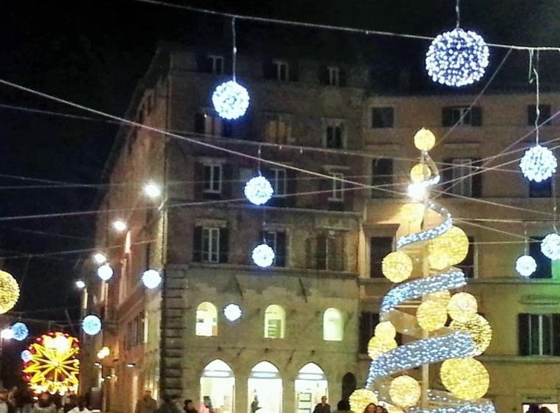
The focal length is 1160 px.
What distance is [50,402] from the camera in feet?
82.0

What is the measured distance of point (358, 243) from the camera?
5503cm

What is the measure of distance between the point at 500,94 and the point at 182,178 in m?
15.7

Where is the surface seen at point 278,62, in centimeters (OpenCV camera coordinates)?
(-5, -685, 5534)

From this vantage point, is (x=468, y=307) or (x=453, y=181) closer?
(x=468, y=307)

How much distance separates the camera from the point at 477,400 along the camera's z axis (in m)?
23.7

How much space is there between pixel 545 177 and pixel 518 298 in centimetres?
3375

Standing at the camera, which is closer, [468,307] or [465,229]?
[468,307]

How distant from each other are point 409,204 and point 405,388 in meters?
7.94

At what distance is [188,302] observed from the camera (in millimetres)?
52567

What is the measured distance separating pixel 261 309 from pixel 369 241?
20.3 feet

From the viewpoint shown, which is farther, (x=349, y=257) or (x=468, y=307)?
(x=349, y=257)

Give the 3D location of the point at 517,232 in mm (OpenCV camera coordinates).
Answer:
(11179, 1230, 54256)

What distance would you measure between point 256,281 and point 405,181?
8471mm

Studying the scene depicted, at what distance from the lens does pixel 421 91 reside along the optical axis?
56604 mm

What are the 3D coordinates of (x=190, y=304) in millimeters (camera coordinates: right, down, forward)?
(-4046, 4482, 52591)

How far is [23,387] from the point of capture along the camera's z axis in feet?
125

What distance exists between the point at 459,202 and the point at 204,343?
13.7 m

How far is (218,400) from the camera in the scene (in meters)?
52.7

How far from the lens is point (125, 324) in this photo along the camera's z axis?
69.1 m

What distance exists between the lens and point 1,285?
34.9 m
